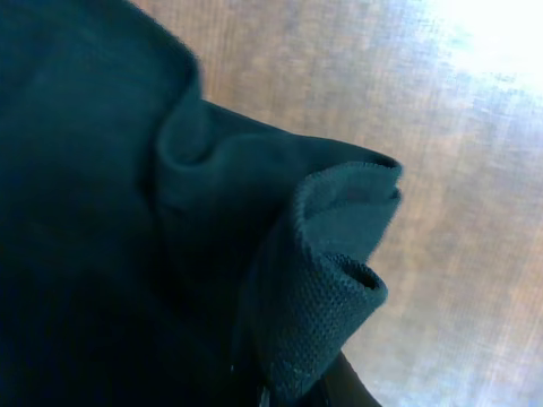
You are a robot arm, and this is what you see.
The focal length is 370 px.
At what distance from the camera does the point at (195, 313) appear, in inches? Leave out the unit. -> 5.9
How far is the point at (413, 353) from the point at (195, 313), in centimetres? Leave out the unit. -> 9.4
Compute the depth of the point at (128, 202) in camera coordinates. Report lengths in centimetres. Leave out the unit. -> 14.2
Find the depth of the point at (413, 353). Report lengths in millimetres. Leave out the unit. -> 155
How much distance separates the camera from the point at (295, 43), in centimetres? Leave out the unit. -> 12.4
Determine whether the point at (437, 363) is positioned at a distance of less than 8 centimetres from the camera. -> No
